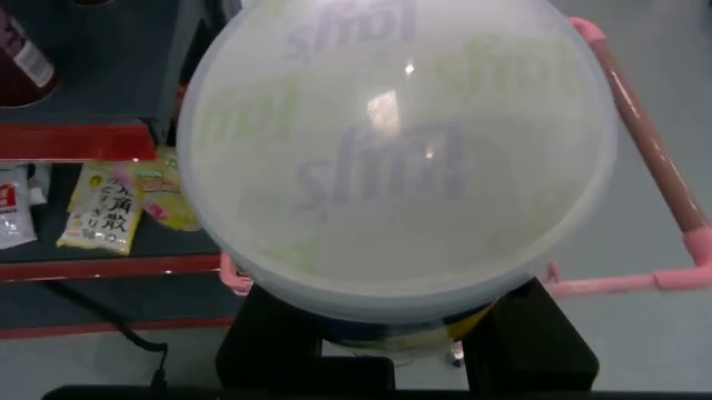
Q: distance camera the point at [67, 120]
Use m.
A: 0.351 meters
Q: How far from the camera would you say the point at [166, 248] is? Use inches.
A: 28.4 inches
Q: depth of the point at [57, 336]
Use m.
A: 1.064 meters
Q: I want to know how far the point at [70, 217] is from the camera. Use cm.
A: 70.4 centimeters
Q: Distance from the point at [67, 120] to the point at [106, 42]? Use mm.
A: 105 millimeters
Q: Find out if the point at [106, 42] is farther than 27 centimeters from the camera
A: yes
